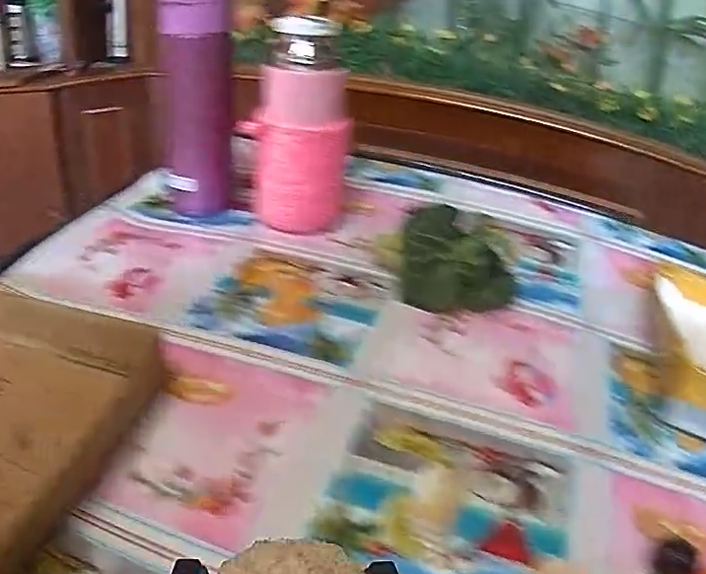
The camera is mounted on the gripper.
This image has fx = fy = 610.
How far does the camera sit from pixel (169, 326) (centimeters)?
Maybe 39.4 cm.

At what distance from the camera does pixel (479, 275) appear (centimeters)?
Pixel (479, 275) sits about 46.1 cm away.

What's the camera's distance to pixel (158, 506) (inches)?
The depth is 10.4 in.

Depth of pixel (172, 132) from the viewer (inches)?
About 20.8 in.

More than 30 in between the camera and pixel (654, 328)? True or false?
False

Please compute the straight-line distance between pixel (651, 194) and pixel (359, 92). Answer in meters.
That's roughly 0.673 m.

